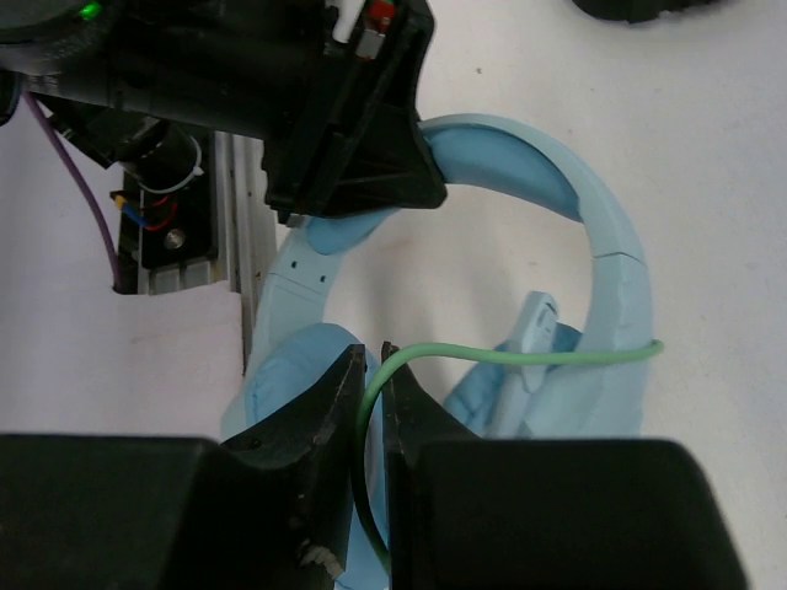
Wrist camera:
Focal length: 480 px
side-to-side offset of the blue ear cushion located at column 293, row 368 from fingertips Best guess: 1.6 inches to the left.
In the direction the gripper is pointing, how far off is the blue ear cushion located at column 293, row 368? 1.3 inches ahead.
